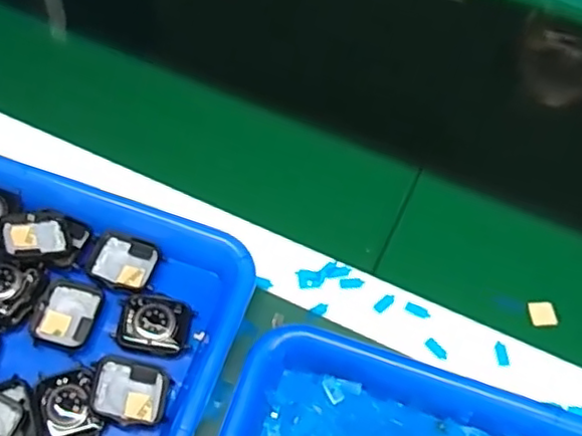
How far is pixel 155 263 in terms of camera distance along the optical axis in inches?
15.58

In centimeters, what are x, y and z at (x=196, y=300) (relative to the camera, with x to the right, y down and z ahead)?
(-6.2, 5.4, 39.3)

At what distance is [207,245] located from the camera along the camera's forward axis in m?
0.395

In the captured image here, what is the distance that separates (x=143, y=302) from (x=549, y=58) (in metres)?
0.845

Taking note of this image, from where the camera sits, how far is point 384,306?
0.409 meters

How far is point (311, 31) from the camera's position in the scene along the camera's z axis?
4.166 feet

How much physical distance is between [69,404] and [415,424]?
19.9cm

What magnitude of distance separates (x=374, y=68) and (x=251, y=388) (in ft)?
3.434

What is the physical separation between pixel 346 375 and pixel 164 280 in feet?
0.422

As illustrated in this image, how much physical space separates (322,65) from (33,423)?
1.080m

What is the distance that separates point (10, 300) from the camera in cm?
36.4

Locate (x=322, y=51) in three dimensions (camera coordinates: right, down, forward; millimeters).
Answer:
(50, -312, 1295)

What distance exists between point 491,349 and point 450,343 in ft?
0.083

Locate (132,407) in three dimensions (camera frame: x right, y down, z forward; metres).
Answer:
(-0.093, 0.111, 0.347)

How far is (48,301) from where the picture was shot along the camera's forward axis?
375 millimetres

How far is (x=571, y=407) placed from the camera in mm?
385

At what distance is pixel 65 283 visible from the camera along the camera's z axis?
381 mm

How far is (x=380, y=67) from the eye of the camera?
4.260 ft
